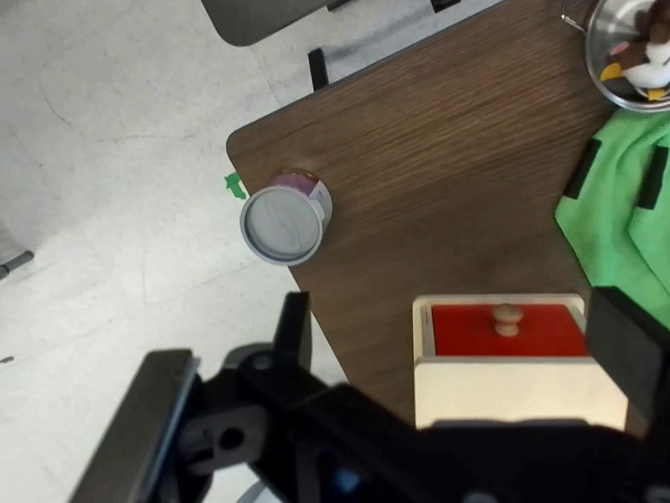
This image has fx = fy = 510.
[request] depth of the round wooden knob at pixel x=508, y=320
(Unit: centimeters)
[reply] 41.2 cm.
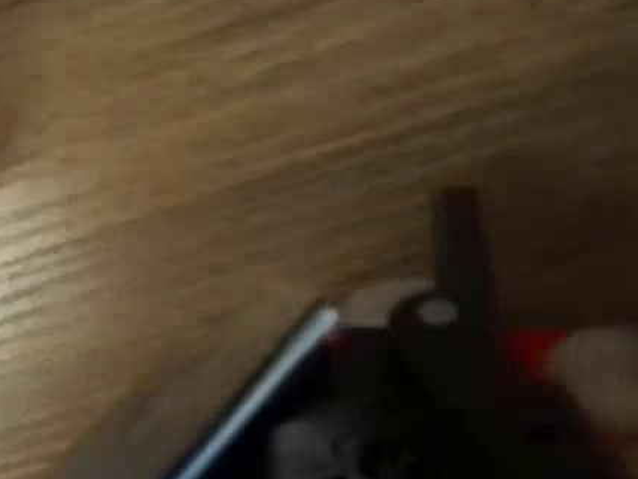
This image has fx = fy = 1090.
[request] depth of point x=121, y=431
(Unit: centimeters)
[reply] 11.0 cm.
